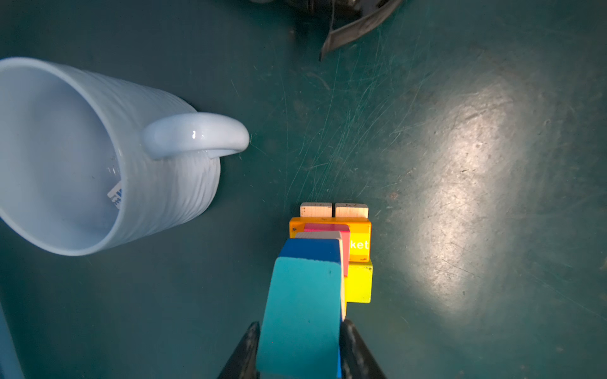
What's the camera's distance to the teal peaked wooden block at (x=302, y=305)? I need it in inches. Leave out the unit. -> 3.3
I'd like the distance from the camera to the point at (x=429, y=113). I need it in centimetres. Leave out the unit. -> 15.3
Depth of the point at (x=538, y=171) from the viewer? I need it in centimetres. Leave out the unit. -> 15.2
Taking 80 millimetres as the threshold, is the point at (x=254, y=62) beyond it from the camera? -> yes
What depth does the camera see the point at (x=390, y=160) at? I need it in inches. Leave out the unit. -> 6.5
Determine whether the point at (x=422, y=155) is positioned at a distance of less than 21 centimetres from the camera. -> yes
